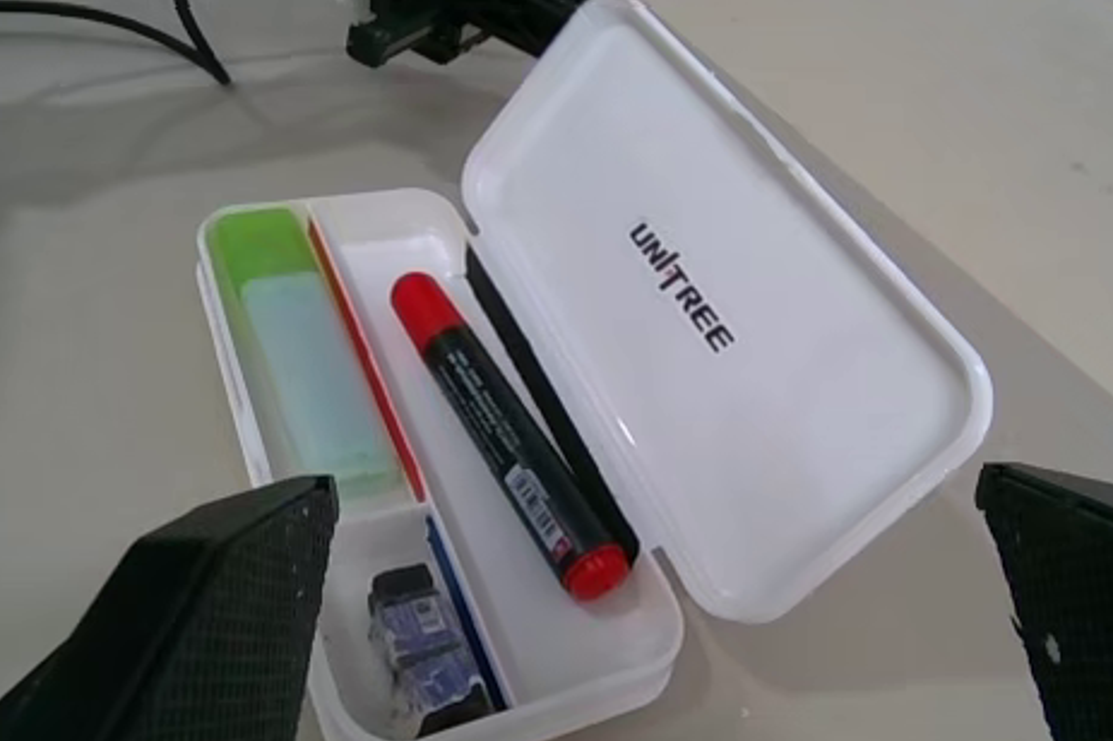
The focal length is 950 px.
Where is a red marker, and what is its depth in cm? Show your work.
Pixel: (585, 556)
Opposite edges: (480, 451), (530, 418)
Apparent span = √((530 − 480)² + (451 − 418)²) = 60 px
Physical span ≈ 1.6 cm
Distance from the camera = focal length × physical span / apparent span = 950 × 1.6 / 60 = 25.3 cm
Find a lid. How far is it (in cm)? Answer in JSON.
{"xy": [768, 393], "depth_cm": 23.2}
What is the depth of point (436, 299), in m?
0.290
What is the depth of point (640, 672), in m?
0.222
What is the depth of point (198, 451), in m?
0.261
